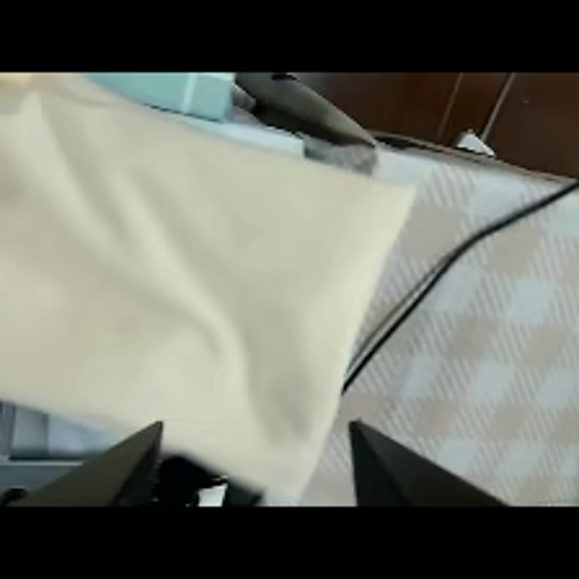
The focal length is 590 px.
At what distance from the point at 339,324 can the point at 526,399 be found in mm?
223

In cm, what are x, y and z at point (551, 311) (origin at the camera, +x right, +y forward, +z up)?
(25.6, 50.6, 0.9)

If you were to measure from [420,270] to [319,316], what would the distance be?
89 millimetres

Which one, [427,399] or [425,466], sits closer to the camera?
[425,466]

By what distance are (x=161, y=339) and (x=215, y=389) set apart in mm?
55

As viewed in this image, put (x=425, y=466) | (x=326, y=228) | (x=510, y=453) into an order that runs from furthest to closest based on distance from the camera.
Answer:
(x=510, y=453) → (x=326, y=228) → (x=425, y=466)

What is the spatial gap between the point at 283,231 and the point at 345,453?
198mm

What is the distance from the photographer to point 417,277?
44.8cm

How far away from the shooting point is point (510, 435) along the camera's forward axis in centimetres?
54.8

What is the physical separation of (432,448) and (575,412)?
0.16 meters

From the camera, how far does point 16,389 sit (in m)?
0.39

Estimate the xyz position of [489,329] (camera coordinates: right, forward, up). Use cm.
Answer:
(19.7, 49.0, -0.7)

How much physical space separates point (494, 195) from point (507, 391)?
0.599ft

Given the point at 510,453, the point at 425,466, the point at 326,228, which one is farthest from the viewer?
the point at 510,453

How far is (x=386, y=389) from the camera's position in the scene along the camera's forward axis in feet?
1.57

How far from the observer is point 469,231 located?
0.45 meters

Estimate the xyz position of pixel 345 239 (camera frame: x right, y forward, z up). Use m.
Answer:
(0.066, 0.414, 0.058)

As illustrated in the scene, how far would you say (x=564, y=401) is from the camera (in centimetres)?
55.4

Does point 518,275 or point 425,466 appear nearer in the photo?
point 425,466

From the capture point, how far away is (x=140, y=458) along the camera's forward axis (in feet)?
0.54

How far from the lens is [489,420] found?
531mm

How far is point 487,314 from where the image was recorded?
1.585 ft

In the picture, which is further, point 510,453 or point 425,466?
point 510,453
